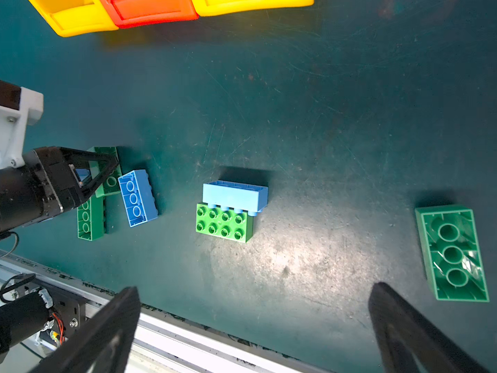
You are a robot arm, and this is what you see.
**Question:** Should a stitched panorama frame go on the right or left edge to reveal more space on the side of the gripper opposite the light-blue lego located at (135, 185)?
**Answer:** right

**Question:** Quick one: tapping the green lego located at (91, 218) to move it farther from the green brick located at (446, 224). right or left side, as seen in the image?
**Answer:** right

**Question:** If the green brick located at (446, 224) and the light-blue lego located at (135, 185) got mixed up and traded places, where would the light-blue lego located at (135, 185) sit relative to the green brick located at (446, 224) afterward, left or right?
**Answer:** right

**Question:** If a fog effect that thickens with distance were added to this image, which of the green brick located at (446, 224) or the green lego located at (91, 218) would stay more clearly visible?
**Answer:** the green brick

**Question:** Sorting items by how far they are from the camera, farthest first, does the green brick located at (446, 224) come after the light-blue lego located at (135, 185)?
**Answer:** yes

